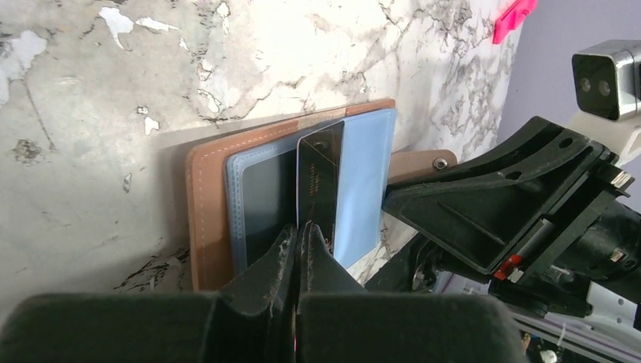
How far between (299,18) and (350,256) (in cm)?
13.7

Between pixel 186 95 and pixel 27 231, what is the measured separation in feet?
0.18

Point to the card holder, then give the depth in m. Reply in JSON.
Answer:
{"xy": [206, 207], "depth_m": 0.119}

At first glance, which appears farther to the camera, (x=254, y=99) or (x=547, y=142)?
(x=547, y=142)

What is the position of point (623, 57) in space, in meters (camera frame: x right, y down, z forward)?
(0.172, -0.070, 0.200)

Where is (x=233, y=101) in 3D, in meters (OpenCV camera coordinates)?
(-0.031, -0.029, 0.127)

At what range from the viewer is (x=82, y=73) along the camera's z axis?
87 mm

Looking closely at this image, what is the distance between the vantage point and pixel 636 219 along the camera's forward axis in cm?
22.6

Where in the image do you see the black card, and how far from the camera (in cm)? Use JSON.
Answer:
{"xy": [320, 175], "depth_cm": 16.4}

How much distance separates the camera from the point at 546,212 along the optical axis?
21.1 centimetres

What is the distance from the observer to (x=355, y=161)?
0.19 m

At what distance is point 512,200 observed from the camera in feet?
0.73

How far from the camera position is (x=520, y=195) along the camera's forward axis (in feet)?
0.72

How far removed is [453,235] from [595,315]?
0.23 m

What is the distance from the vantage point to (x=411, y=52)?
24.0 centimetres

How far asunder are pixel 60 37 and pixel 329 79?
11.2 cm

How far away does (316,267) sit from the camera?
3.68 inches

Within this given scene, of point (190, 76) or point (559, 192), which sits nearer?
point (190, 76)

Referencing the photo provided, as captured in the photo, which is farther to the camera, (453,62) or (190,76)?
(453,62)
